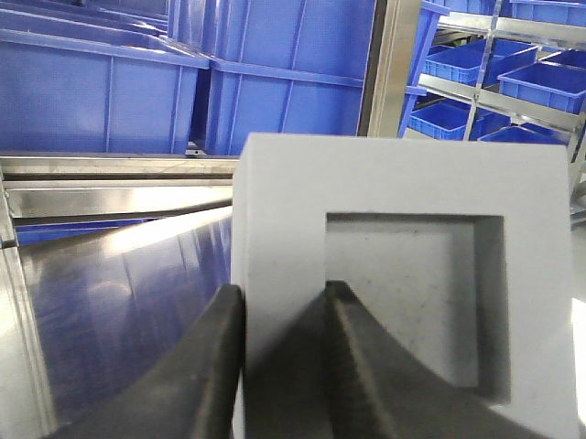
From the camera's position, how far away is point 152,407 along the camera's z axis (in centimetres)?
6.4

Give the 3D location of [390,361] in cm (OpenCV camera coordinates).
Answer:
(1.8, 2.7, 7.5)

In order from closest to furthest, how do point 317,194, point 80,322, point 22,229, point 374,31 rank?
point 317,194 → point 80,322 → point 22,229 → point 374,31

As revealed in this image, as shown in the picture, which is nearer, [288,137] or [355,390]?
[355,390]

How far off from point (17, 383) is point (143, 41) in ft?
2.318

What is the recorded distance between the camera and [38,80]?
23.96 inches

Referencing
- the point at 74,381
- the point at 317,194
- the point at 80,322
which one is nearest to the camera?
the point at 317,194

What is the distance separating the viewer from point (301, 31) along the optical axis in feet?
2.513

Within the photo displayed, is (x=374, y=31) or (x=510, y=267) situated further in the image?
(x=374, y=31)

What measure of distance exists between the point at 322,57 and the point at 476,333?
0.748 m

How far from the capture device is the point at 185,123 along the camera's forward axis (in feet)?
2.408

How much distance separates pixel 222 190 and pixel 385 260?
621mm

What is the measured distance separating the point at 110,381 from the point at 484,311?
368 mm

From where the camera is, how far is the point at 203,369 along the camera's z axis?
0.076m

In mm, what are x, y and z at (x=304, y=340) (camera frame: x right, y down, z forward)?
(5, 33, 105)

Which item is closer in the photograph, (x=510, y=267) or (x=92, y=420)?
(x=92, y=420)

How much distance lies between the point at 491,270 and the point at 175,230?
0.559 meters

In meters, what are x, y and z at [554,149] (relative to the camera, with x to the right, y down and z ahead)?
(0.065, -0.012, 0.109)

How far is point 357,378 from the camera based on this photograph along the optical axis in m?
0.073

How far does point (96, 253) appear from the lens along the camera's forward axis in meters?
0.567

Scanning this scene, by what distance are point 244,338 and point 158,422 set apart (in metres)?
0.044

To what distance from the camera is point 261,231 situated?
101 millimetres

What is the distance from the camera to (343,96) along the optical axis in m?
0.856
